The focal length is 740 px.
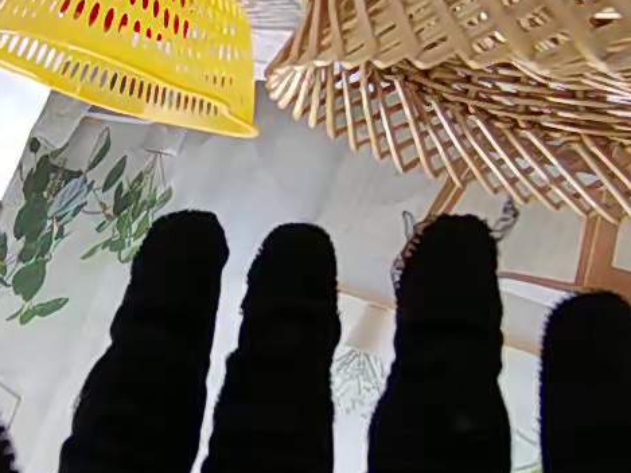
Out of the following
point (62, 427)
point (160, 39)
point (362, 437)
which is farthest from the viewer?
point (62, 427)

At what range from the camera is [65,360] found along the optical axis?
3.107ft

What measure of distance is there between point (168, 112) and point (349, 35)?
0.280 metres

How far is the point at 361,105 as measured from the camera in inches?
13.42

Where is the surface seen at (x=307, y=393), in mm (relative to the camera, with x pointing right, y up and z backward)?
(-2, -26, -126)

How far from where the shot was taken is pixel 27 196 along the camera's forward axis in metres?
1.106

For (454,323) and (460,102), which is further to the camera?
(460,102)

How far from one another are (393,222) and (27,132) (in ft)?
2.234

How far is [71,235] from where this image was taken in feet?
3.359

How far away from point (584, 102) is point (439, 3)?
190 mm

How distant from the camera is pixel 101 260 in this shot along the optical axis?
0.973 metres

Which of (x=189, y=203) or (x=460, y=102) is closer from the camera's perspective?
(x=460, y=102)

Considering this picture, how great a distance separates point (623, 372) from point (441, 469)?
0.108ft

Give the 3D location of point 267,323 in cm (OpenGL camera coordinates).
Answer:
(-0.9, -1.5, -13.1)

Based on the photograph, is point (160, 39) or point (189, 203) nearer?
point (160, 39)

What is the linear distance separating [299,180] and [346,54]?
2.138 ft

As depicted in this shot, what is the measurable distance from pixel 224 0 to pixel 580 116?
0.184 metres

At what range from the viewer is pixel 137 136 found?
1018 mm

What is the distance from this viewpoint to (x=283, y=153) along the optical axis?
0.883 meters

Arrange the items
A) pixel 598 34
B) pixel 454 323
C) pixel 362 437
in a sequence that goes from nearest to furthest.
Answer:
pixel 454 323 < pixel 598 34 < pixel 362 437

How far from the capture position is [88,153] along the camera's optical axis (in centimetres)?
106.3

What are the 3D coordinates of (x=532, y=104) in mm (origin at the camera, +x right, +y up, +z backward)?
(102, 64, -365)

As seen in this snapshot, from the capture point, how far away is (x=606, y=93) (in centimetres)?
34.8
